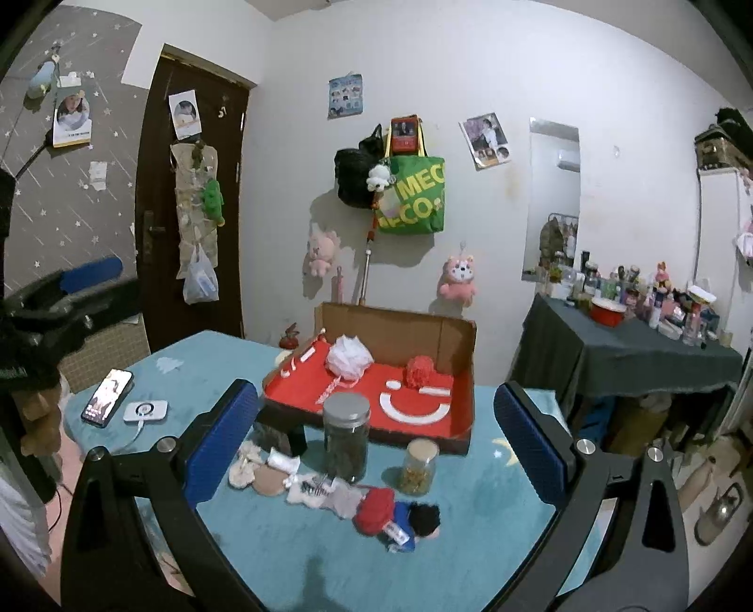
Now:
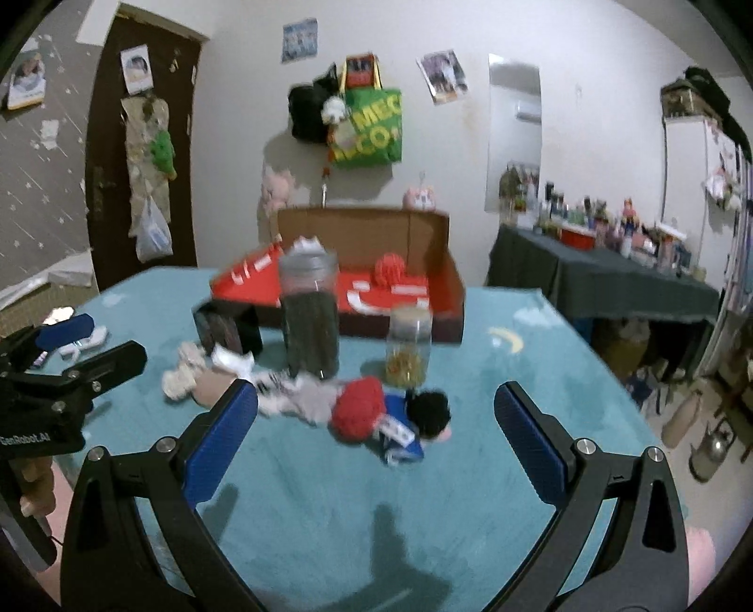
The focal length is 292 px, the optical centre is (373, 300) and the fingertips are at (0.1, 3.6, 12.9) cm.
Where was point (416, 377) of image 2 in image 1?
[422, 489]
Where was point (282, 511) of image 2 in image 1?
[314, 574]
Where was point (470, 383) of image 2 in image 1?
[464, 494]
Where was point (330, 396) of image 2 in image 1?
[356, 498]
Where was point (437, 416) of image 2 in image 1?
[429, 525]
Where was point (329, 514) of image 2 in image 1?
[344, 579]
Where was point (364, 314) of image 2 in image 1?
[389, 430]
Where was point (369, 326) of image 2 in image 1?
[393, 438]
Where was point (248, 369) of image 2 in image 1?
[296, 471]
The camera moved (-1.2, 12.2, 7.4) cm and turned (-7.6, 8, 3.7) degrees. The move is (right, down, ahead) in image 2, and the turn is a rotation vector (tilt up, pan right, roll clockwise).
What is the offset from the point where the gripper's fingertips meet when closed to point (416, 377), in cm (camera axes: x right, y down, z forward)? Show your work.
In image 1: (422, 489)
Lens distortion: too large to triangulate
Depth by eye ~ 27.7 cm
Right of the camera ~ 4.2 cm
Down from the camera ~ 7.5 cm
Offset = (right, down, depth) - fingertips = (4.2, 7.5, 27.7) - (0.1, 3.6, 12.9) = (4.1, 3.9, 14.8) cm
If I closed now, would that point be between the fingertips? no
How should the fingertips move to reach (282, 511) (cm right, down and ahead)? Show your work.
In image 1: (314, 574)
Lens distortion: too large to triangulate
Depth by eye ~ 15.2 cm
Right of the camera ~ -6.2 cm
Down from the camera ~ 14.2 cm
Offset = (right, down, depth) - fingertips = (-6.2, 14.2, 15.2) - (0.1, 3.6, 12.9) = (-6.3, 10.6, 2.3) cm
If I closed now, would that point be between the fingertips? no
